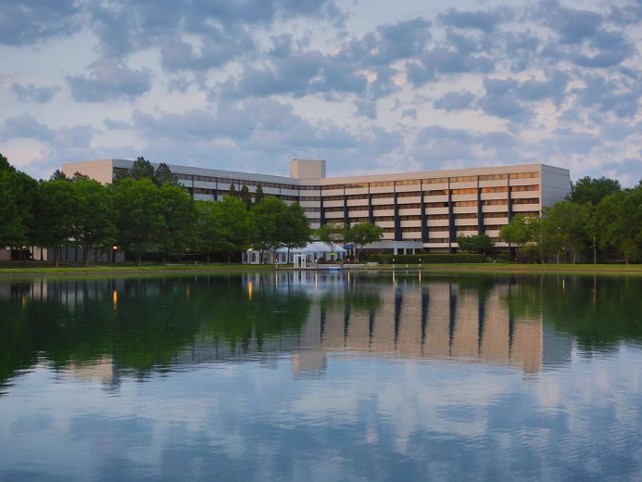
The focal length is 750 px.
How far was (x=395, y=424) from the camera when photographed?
1059 cm

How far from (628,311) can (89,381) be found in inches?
892

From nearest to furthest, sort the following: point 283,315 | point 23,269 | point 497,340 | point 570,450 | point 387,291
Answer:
point 570,450 → point 497,340 → point 283,315 → point 387,291 → point 23,269

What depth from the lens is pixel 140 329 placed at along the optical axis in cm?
2273

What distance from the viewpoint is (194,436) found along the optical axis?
10.0 m

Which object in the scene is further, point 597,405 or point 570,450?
point 597,405

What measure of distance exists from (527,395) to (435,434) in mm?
3112

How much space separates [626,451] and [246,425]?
16.4 ft

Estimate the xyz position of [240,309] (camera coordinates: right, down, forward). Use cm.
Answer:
(-329, 278, 3082)

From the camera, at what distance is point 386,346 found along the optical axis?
1884 cm

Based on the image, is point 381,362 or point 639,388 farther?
point 381,362

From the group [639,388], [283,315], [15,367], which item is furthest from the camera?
[283,315]

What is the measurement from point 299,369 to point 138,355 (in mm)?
4198

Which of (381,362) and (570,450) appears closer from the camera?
(570,450)

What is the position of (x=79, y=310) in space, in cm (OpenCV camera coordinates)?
(-956, 277, 2992)

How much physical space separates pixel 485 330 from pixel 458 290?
2356 cm

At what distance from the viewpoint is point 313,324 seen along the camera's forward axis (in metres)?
24.1

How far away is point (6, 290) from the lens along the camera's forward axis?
151ft

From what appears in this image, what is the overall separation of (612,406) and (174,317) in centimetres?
1791

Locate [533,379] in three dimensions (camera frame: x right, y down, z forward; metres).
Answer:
(3.98, 2.60, 14.06)

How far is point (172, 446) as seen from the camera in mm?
9553

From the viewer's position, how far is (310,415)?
11160 millimetres

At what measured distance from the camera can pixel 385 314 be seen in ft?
92.2
